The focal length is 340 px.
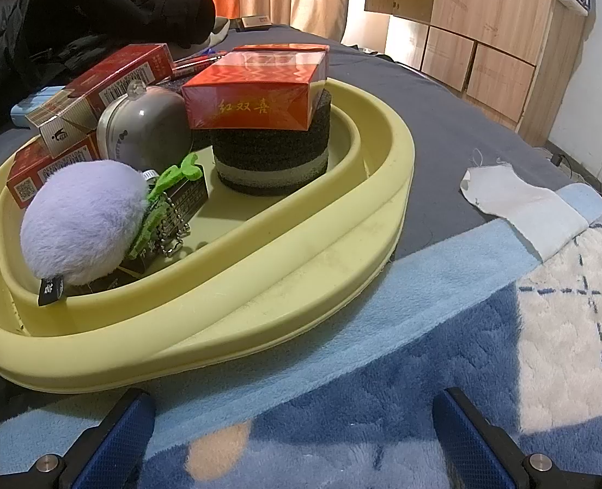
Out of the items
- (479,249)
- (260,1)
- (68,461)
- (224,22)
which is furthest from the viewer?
(260,1)

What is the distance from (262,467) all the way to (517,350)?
0.106 m

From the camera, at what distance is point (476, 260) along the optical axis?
0.432ft

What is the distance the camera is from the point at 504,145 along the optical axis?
21.8 cm

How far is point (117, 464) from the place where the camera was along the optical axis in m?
0.073

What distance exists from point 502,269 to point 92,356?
0.156 metres

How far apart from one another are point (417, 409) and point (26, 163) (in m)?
0.255

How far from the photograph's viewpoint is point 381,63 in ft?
1.100

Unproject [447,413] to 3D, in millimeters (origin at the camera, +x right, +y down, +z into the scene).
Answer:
(50, 55, 95)

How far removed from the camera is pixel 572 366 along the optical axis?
101 mm

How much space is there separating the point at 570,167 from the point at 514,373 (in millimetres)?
1791

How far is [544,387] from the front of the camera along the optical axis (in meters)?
0.099

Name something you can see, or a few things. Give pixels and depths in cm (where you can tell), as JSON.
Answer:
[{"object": "black round pot", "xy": [274, 158]}, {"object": "orange box", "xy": [258, 87]}, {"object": "black jacket", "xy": [73, 11]}, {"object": "white cloth", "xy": [525, 207], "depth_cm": 15.9}, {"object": "lilac fluffy puff", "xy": [84, 223]}, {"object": "green clip", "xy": [176, 179]}]

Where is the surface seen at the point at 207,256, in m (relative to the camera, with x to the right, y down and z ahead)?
(-0.031, 0.004, 0.110)

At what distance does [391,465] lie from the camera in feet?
0.313

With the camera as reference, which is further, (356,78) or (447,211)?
(356,78)

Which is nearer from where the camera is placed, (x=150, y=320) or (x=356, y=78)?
(x=150, y=320)

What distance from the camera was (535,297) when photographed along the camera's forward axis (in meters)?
0.118
